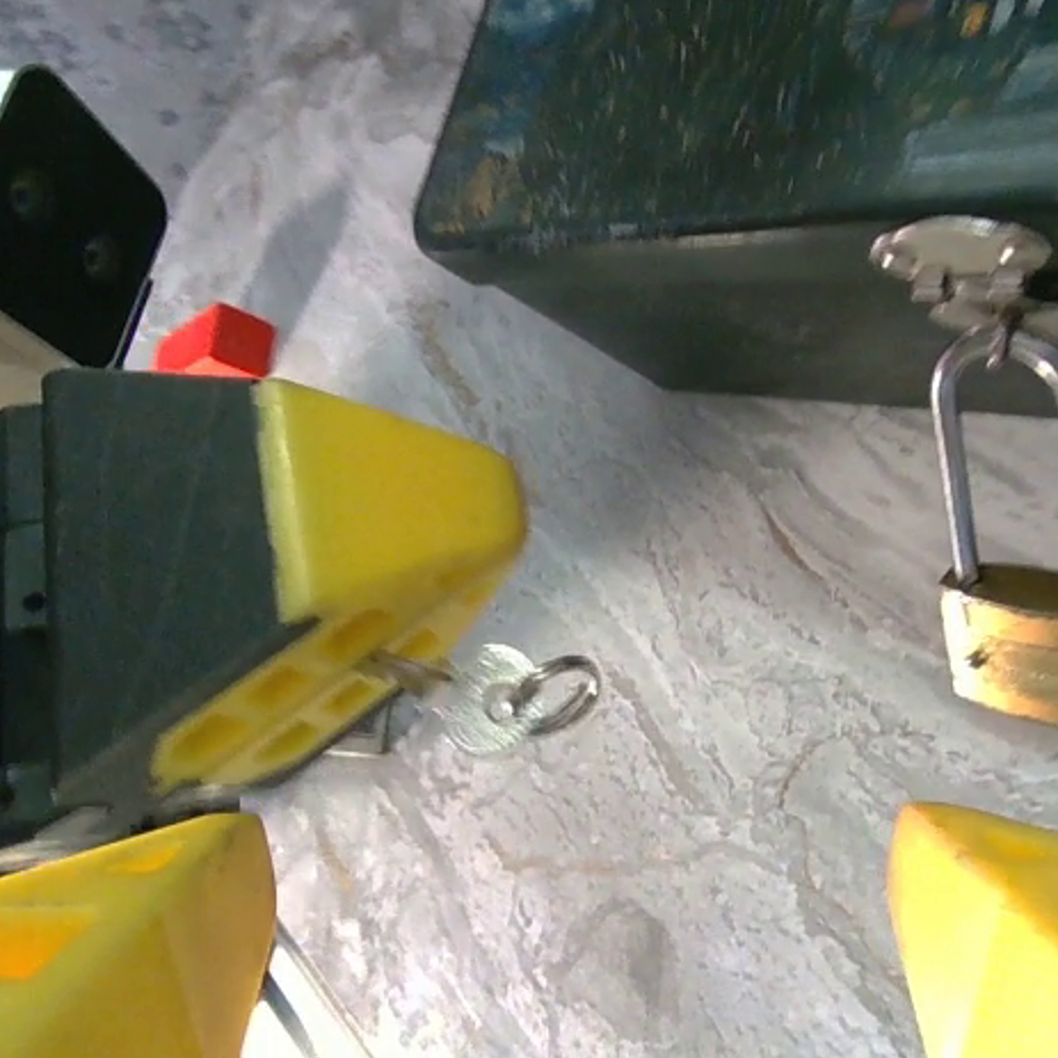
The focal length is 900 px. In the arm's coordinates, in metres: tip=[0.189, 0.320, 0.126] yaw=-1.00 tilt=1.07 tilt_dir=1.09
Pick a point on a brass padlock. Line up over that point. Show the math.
Brass padlock: pixel (1038, 640)
Going straight down, the gripper lands at: (969, 871)
Error right in the image ≈ 0.026 m
Error up in the image ≈ 0.035 m
Image right, in the arm's axes = (cos(yaw), sin(yaw)) = (cos(-1.00), sin(-1.00)) = (0.540, -0.841)
Image up, in the arm's axes = (-sin(yaw), cos(yaw)) = (0.841, 0.540)
Move = error right · image right + error up · image up = 0.026 · (0.540, -0.841) + 0.035 · (0.841, 0.540) = (0.043, -0.003) m
Goal = tip + move = (0.189, 0.320) + (0.043, -0.003) = (0.232, 0.317) m
Length of the move = √(0.043² + (-0.003)²) = 0.043 m
Already lined up (within 0.02 m)? 0.043 ≥ 0.02, so no
